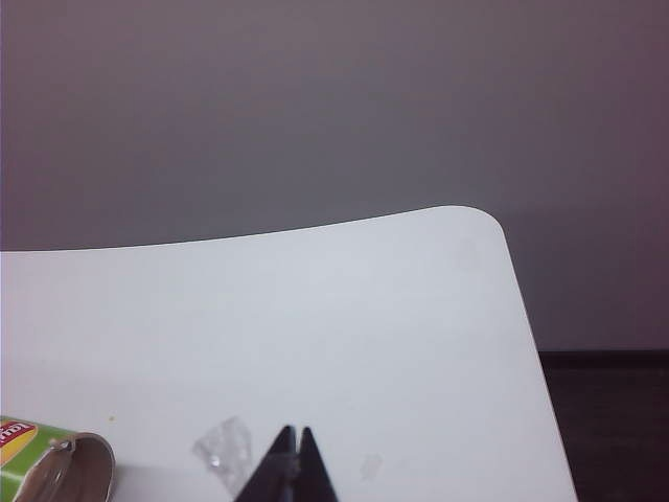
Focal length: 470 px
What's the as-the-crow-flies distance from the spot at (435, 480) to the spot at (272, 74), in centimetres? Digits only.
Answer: 62.7
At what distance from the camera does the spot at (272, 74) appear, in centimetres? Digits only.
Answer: 73.1
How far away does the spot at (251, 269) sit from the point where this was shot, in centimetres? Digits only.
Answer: 45.8
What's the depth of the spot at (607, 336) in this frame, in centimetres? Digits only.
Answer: 105.5
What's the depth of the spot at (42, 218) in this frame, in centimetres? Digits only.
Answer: 100.0
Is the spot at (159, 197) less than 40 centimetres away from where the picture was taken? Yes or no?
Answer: No
